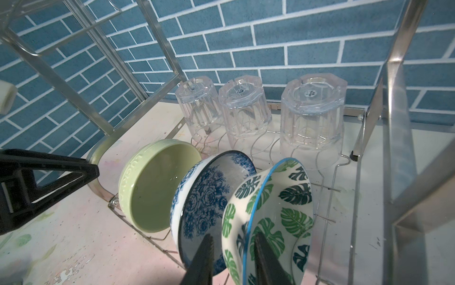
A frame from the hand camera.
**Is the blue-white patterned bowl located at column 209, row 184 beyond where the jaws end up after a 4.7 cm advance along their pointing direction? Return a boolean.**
true

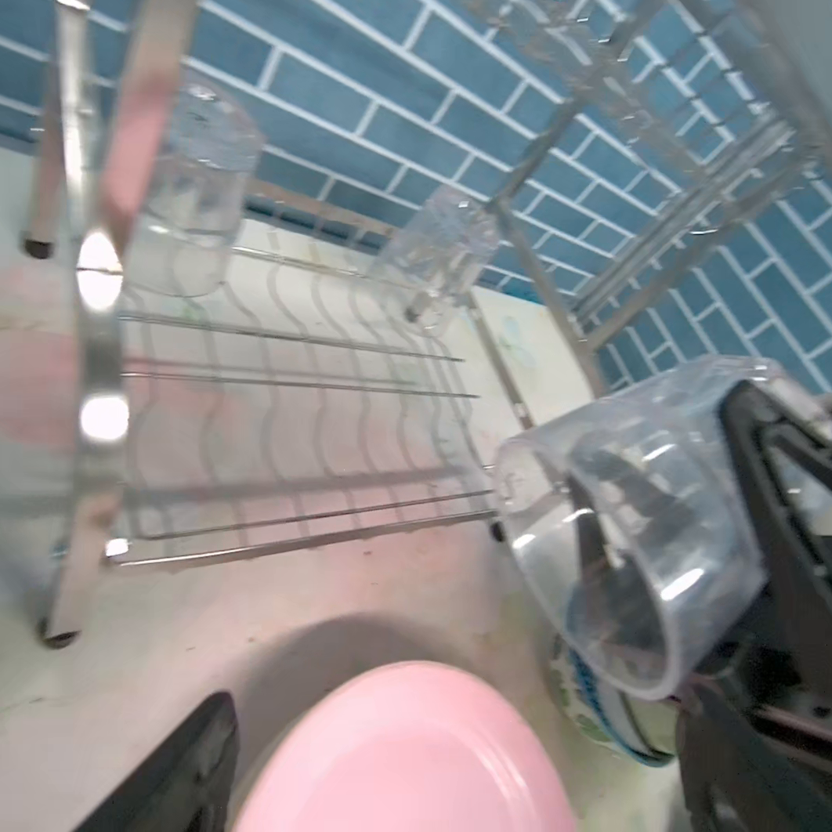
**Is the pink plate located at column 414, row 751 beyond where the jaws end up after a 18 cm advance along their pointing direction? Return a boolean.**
false

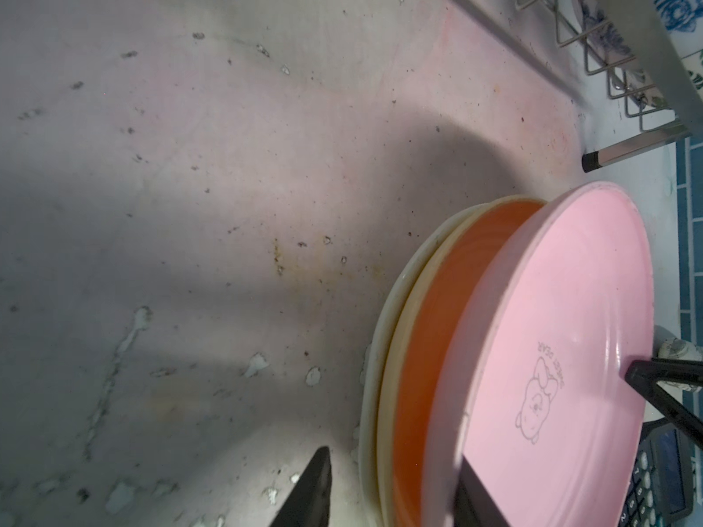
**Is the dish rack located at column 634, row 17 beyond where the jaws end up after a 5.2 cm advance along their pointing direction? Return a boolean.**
true

